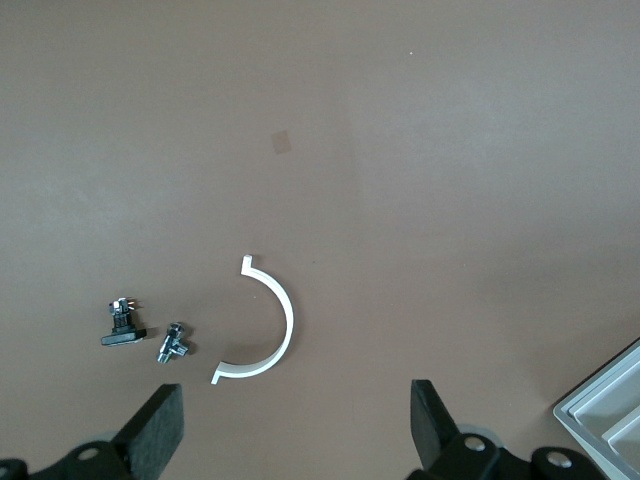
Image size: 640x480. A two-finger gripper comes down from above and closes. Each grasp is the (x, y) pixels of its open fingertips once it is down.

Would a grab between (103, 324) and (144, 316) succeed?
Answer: Yes

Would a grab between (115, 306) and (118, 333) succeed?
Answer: No

